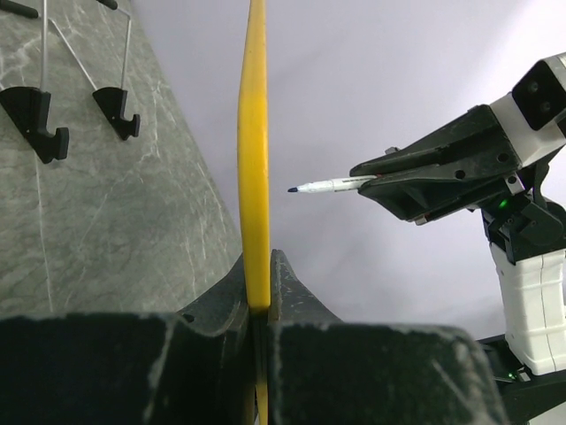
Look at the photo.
What's the z-distance of the point at (46, 408) from the camera?
Answer: 1.2 inches.
What's the camera's distance to the point at (50, 171)?
Answer: 13.2 inches.
Tell which is farther away: the point at (83, 123) or the point at (195, 247).
Answer: The point at (195, 247).
Please give distance of the point at (83, 123) from the point at (50, 171).
Answer: 4.0 inches.
